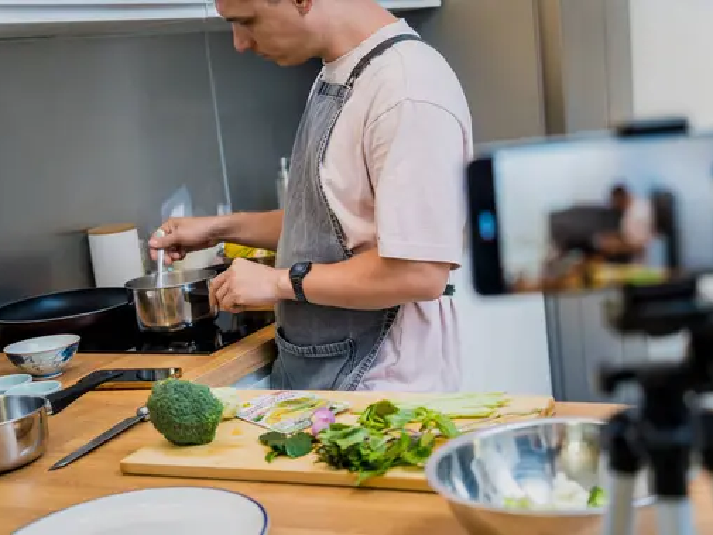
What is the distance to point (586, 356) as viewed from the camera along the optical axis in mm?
3008

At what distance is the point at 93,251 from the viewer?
7.94 feet

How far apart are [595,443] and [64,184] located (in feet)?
5.27

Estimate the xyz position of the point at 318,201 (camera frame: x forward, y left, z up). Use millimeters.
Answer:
(1777, 64, 111)

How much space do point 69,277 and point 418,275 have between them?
1085mm

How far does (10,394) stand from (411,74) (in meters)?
0.78

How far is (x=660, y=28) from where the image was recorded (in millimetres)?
3003

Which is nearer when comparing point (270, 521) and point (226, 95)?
point (270, 521)

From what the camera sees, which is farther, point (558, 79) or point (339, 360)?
point (558, 79)

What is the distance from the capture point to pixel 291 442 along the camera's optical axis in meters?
1.32

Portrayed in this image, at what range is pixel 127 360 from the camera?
1988mm

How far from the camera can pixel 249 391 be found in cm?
162

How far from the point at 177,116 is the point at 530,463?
70.4 inches

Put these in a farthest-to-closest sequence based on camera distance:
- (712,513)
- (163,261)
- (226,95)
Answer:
(226,95) → (163,261) → (712,513)

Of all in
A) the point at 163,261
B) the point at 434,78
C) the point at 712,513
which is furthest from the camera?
the point at 163,261

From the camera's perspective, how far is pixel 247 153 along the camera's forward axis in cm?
290

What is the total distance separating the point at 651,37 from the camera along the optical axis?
3.02m

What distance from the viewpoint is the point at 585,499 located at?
1.08m

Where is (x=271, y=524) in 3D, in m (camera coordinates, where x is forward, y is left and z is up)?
(1.17, 0.09, -0.28)

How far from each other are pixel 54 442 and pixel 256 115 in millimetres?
1556

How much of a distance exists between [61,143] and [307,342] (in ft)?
2.85

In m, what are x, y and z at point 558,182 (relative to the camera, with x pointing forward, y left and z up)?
(0.69, -0.13, 0.05)

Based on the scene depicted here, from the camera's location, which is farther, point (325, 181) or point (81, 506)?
point (325, 181)
